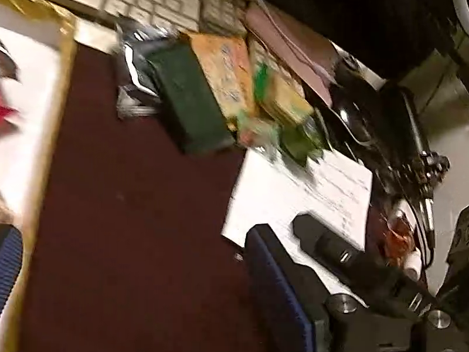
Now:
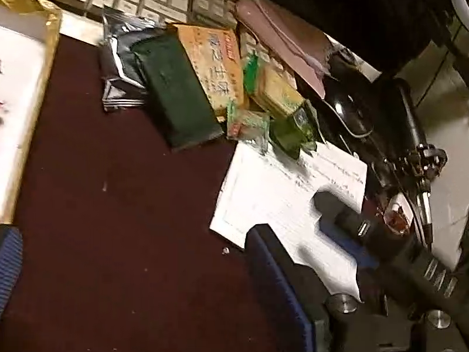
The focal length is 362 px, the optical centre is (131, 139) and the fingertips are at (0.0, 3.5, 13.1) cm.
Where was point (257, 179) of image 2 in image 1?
[266, 186]
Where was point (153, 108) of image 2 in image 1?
[167, 117]
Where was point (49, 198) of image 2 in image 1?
[66, 205]
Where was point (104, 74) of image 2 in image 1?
[118, 82]
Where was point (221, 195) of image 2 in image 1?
[232, 202]
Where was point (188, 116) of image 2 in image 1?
[201, 124]
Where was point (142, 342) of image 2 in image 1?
[146, 345]
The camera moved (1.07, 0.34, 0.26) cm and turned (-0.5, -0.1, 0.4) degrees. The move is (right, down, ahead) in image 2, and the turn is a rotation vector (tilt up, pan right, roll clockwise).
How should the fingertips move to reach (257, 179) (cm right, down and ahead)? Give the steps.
Same point in image 1: (266, 186)
Lens distortion: too large to triangulate
Depth: about 29.0 cm
Right of the camera: about 10.6 cm
Down from the camera: about 3.4 cm
From the fingertips = (right, down, depth) - fingertips = (10.6, 3.4, 29.0) - (0.0, 3.5, 13.1) = (10.6, -0.1, 15.9) cm
Would the fingertips close on that exact spot? no
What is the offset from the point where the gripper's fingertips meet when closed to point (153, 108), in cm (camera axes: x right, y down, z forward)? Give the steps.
Same point in image 1: (167, 117)
Lens distortion: small
Without the rotation = (167, 117) rotated by (0.5, 0.1, -0.4) degrees = (167, 114)
Disparity in x = 167 - 153 = 14 px
Pixels from centre = 167 - 131 = 36 px
Depth = (focal length * move right - pixels from centre * move ahead) / disparity = (362 * 1.07 - 36 * 0.26) / 14 = (387.34 - 9.36) / 14 = 377.98 / 14 = 27.0 cm
Right of the camera = (x - centre x) * depth / focal length = (153 - 131) * 27.0 / 362 = 1.6 cm
Down from the camera = (y - centre y) * depth / focal length = (108 - 139) * 27.0 / 362 = -2.3 cm
From the fingertips = (right, down, depth) - fingertips = (1.6, -2.3, 27.0) - (0.0, 3.5, 13.1) = (1.6, -5.8, 13.9) cm
Would the fingertips close on that exact spot? no
